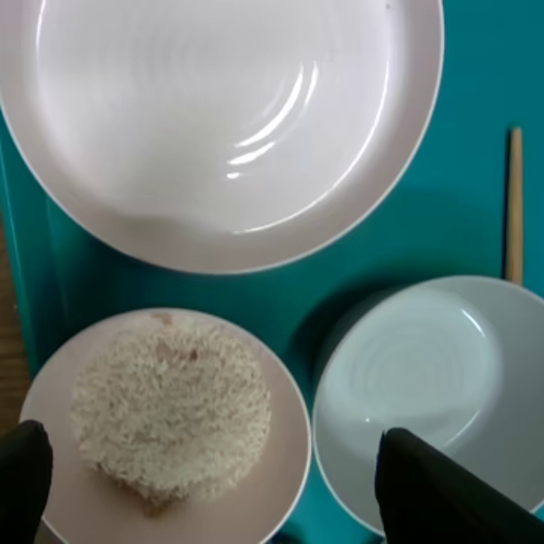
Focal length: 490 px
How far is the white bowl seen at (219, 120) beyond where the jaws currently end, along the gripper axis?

16.2 cm

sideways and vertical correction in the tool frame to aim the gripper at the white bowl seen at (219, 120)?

0.2 cm to the right, 3.6 cm up

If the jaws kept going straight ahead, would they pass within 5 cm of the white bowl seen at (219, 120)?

yes

